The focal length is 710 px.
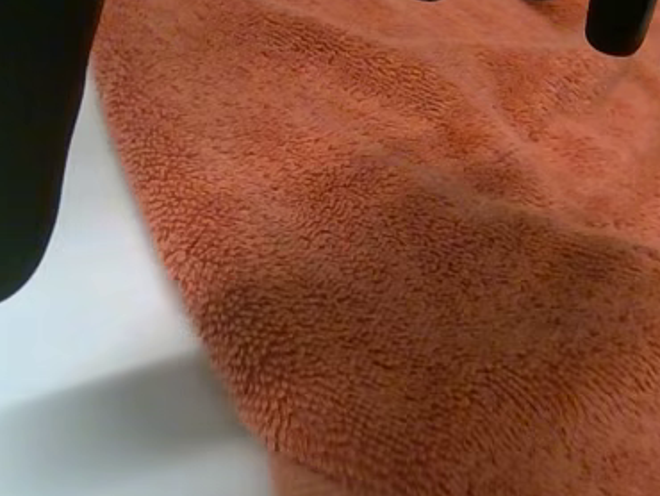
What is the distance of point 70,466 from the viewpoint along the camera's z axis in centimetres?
13.7

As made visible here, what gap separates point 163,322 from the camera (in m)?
0.164

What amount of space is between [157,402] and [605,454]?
10.0 centimetres

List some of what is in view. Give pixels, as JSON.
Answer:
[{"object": "towel", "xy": [550, 325]}]

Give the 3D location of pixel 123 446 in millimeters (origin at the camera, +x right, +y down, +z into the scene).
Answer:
(-40, 39, 142)

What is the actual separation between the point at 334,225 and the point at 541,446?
0.078 m

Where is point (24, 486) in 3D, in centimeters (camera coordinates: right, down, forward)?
(-5.5, 4.3, 13.3)

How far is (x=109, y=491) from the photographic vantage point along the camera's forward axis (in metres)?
0.135

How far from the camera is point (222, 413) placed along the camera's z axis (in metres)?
0.151

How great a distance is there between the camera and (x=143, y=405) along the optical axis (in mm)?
149

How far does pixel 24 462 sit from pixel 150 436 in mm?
23

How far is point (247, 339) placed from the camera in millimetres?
164

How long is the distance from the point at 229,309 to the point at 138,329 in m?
0.021

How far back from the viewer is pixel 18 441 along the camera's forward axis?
0.139 metres

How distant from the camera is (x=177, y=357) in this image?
0.161 m
